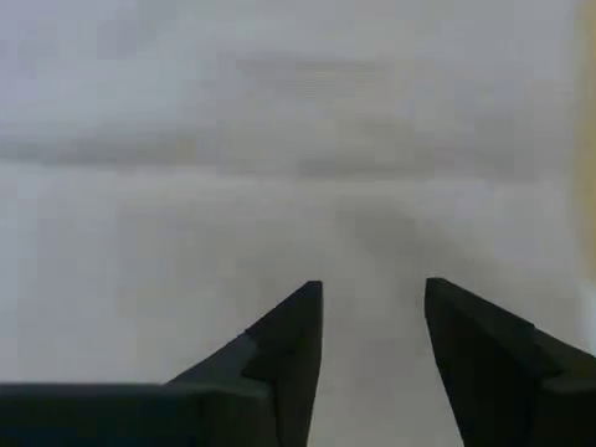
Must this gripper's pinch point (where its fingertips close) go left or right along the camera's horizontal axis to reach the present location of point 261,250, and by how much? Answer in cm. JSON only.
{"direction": "left", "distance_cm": 3.3}

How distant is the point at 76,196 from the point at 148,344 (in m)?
0.06

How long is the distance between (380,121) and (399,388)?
0.09 metres

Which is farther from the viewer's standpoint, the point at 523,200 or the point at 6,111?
the point at 6,111

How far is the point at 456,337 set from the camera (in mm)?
81

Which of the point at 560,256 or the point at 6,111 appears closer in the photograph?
the point at 560,256

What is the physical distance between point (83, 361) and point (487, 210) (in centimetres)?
14.6

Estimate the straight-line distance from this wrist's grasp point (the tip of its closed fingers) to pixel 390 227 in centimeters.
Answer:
3.2

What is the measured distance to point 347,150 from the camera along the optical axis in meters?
0.14

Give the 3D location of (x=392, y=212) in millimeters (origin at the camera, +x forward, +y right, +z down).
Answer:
(132, 32, -4)

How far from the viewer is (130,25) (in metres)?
0.14

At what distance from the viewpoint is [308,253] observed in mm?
135

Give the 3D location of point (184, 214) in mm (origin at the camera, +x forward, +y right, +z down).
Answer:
(141, -38, -3)

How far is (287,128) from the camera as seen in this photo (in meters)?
0.14

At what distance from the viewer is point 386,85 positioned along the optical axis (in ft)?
0.44

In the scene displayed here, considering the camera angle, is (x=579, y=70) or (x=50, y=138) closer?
(x=579, y=70)

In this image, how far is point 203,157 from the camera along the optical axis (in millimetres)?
140

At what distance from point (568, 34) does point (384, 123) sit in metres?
0.07

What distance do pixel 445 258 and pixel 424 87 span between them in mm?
58

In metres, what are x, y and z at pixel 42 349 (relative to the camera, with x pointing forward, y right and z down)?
(0.145, -0.086, 0.043)

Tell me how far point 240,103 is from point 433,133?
66 millimetres

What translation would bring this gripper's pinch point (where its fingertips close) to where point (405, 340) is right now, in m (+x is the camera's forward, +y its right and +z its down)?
(0.023, 0.015, 0.019)

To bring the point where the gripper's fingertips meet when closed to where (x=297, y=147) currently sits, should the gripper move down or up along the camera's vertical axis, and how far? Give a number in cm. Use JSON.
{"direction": "up", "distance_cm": 4.6}

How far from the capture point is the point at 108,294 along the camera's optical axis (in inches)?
5.62

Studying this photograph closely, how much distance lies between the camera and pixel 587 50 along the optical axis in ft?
0.41
